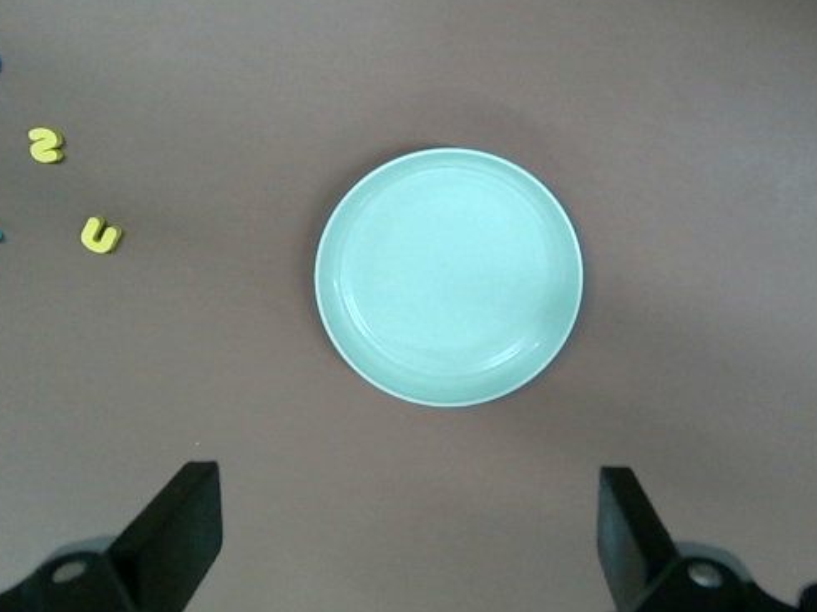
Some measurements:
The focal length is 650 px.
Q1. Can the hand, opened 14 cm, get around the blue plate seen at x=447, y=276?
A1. nope

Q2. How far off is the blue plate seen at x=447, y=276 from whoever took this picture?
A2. It's roughly 497 mm from the lens.

